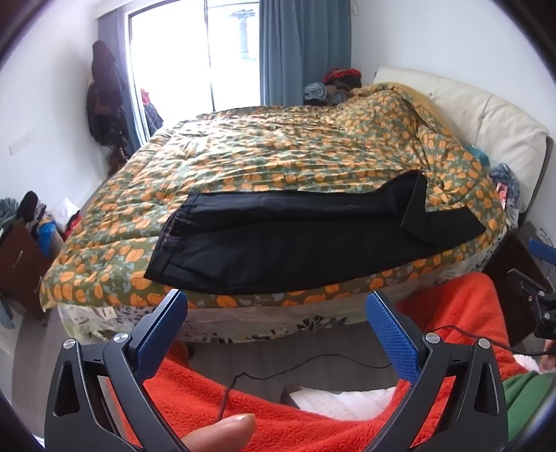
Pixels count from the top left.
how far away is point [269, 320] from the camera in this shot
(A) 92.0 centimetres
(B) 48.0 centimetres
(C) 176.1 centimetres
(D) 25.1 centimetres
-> B
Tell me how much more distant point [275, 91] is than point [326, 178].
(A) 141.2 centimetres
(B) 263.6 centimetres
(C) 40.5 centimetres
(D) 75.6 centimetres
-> A
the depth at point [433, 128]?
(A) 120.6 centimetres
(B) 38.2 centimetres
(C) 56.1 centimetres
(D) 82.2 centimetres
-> D
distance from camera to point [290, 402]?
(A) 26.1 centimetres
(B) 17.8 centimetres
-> A
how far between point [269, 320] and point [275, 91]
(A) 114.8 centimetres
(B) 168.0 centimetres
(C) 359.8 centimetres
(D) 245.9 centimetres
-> D
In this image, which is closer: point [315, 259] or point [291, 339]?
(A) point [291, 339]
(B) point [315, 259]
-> B
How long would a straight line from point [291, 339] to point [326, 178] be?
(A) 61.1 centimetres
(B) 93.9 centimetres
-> A
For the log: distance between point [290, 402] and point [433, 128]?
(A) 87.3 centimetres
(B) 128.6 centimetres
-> B
